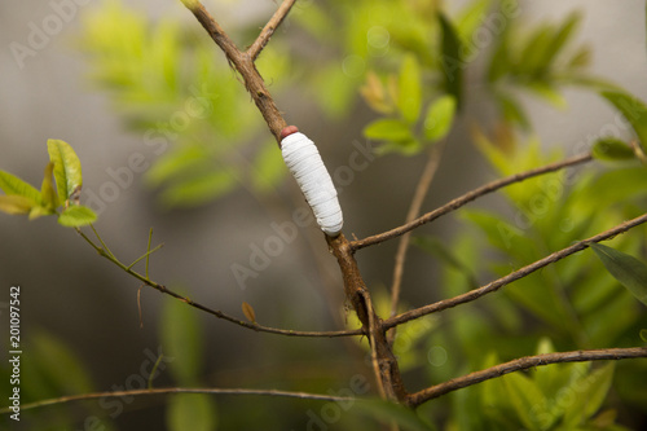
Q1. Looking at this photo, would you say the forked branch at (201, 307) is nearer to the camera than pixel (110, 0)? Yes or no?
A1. yes

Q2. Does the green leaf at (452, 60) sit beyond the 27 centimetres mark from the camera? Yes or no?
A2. yes

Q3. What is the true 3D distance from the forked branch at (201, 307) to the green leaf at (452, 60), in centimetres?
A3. That's roughly 20.8 centimetres.

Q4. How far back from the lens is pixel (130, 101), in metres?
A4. It's roughly 0.499 metres from the lens.

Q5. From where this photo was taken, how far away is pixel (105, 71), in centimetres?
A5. Depth: 49.6 centimetres.

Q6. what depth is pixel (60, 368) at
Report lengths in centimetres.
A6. That's 43.8 centimetres.

